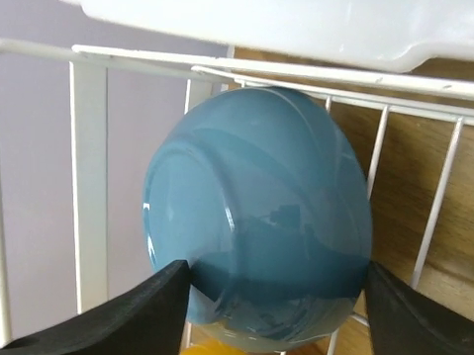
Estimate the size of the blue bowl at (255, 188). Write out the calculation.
Actual size ≈ 10.2 cm
Edge pixels: (233, 90), (281, 351)
Size in the image = √((281 - 233)² + (351 - 90)²) = 265 px
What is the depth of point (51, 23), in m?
0.214
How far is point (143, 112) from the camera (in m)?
0.272
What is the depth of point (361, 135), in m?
0.193
